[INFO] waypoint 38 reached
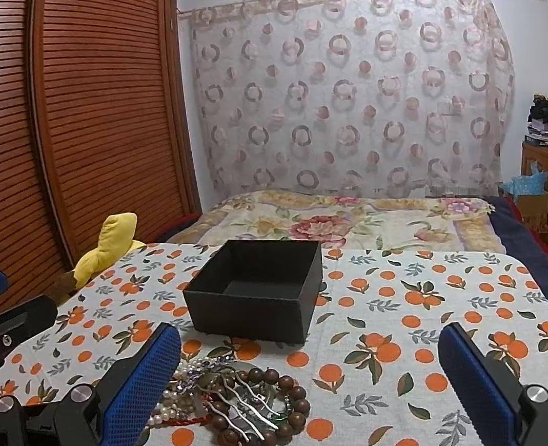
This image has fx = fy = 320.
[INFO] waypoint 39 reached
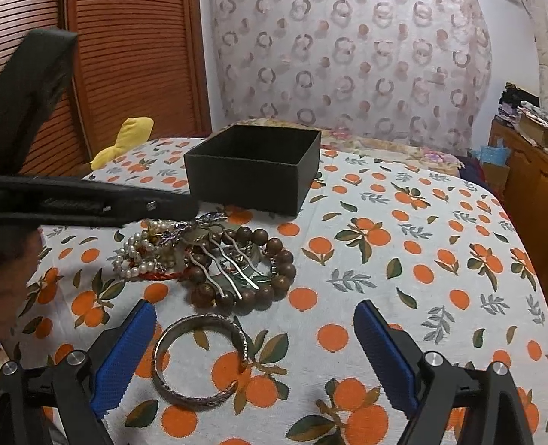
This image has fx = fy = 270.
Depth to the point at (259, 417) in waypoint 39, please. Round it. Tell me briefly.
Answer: Maybe 11 centimetres.
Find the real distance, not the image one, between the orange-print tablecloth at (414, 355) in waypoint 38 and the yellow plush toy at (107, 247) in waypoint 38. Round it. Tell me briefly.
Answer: Looks like 68 centimetres.
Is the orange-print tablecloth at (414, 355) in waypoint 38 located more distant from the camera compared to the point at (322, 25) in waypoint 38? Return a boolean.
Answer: false
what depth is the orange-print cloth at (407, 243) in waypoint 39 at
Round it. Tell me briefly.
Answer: Close to 23 centimetres.
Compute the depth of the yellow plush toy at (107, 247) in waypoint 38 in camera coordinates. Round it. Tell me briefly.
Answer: 68 centimetres.
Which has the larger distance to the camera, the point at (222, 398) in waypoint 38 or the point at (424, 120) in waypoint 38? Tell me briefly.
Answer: The point at (424, 120) in waypoint 38 sits farther back.
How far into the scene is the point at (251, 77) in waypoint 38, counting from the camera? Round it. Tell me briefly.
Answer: That's 213 centimetres.
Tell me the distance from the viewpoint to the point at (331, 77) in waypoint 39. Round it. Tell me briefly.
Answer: Around 185 centimetres.
